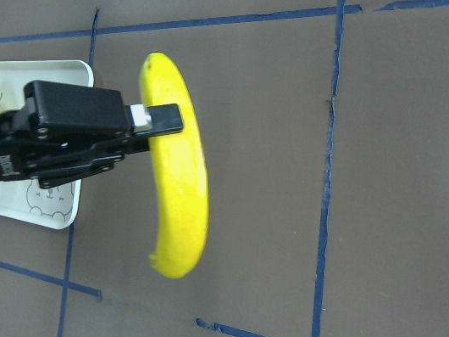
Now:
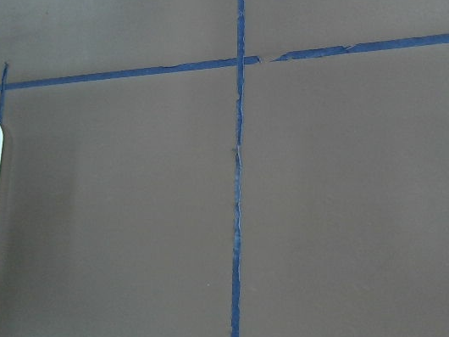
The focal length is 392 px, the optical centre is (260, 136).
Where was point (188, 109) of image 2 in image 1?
[281, 59]
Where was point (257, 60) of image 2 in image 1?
[360, 9]
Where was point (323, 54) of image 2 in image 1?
[434, 4]
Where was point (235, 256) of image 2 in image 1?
[324, 207]
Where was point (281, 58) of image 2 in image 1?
[386, 7]
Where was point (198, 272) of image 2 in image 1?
[284, 219]
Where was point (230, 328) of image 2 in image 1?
[314, 276]
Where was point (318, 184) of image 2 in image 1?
[418, 140]
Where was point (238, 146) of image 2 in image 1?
[333, 97]
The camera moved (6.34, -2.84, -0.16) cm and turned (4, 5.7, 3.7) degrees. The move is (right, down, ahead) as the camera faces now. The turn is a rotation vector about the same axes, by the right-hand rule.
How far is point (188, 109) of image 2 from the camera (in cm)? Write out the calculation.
Match in image 1: (281, 59)
Lens distortion: small
Corrected for the turn = (281, 59) rotated by (-4, -5.7, -3.7) degrees = (238, 87)
Parallax in x = 238 - 188 = 50 px
Pixels from centre = 238 - 260 = -22 px
Depth = (focal length · move right - pixels from centre · move ahead) / parallax = (392 · 6.34 - (-22) · (-0.16)) / 50 = (2485.28 - 3.52) / 50 = 2481.76 / 50 = 49.6 cm
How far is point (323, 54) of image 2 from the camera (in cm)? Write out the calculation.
Match in image 1: (434, 4)
Lens distortion: small
Corrected for the turn = (434, 4) rotated by (-4, -5.7, -3.7) degrees = (379, 29)
Parallax in x = 379 - 323 = 56 px
Pixels from centre = 379 - 260 = 119 px
Depth = (focal length · move right - pixels from centre · move ahead) / parallax = (392 · 6.34 - 119 · (-0.16)) / 56 = (2485.28 - (-19.04)) / 56 = 2504.32 / 56 = 44.7 cm
